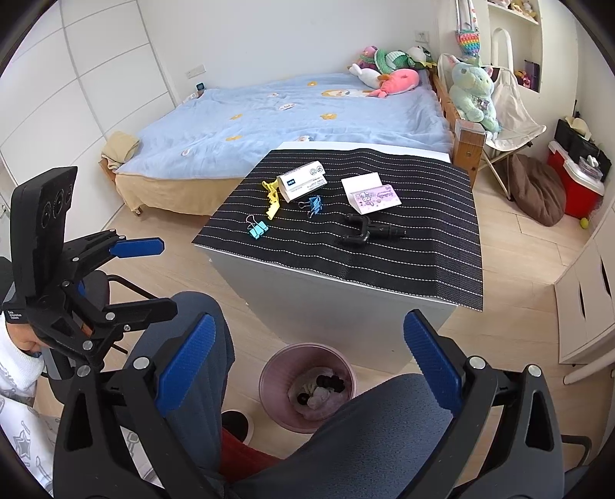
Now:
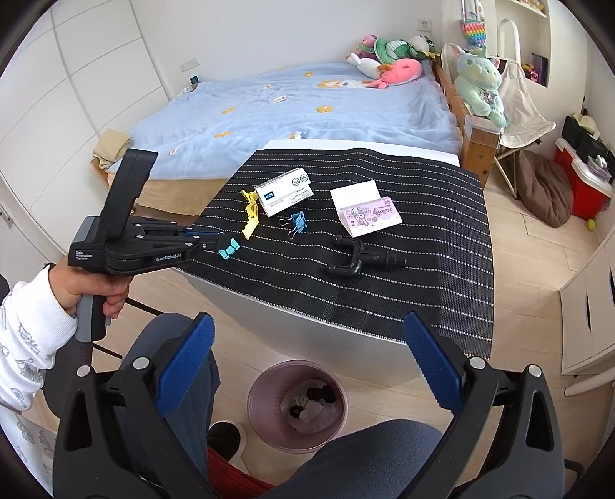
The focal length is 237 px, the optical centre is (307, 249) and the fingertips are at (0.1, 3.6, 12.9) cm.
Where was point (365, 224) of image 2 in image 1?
[371, 204]
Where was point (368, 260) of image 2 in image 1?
[375, 231]
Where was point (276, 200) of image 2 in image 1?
[296, 186]
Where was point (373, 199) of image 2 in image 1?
[377, 186]
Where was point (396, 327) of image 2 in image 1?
[401, 283]
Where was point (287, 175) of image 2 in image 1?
[306, 166]
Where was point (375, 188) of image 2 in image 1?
[378, 179]
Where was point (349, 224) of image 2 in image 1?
[358, 204]
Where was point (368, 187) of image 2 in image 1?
[372, 178]
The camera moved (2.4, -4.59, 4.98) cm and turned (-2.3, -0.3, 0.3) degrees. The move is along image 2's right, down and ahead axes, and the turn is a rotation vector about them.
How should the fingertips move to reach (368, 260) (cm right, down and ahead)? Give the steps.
In image 1: (375, 231)
Lens distortion: small
With the camera's turn undone = (375, 231) rotated by (2.3, 0.3, -0.3) degrees = (376, 221)
Disparity in y = 221 - 260 = -39 px
Pixels from centre = 221 - 249 = -28 px
Depth = (focal length · move down - pixels from centre · move ahead) / disparity = (237 · (-4.59) - (-28) · 4.98) / (-39) = (-1087.83 - (-139.44)) / (-39) = -948.39 / (-39) = 24.3 cm
Right of the camera = (x - centre x) · depth / focal length = (368 - 307) · 24.3 / 237 = 6.3 cm
Down from the camera = (y - centre y) · depth / focal length = (260 - 249) · 24.3 / 237 = 1.1 cm
Offset = (right, down, depth) - fingertips = (6.3, 1.1, 24.3) - (0.1, 3.6, 12.9) = (6.2, -2.5, 11.4) cm
Between the fingers? no
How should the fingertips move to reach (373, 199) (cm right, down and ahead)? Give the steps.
In image 1: (377, 186)
Lens distortion: too large to triangulate
Estimated depth ≈ 29.2 cm
Right of the camera ≈ 8.5 cm
Down from the camera ≈ -6.4 cm
Offset = (right, down, depth) - fingertips = (8.5, -6.4, 29.2) - (0.1, 3.6, 12.9) = (8.4, -10.0, 16.3) cm
Between the fingers? no
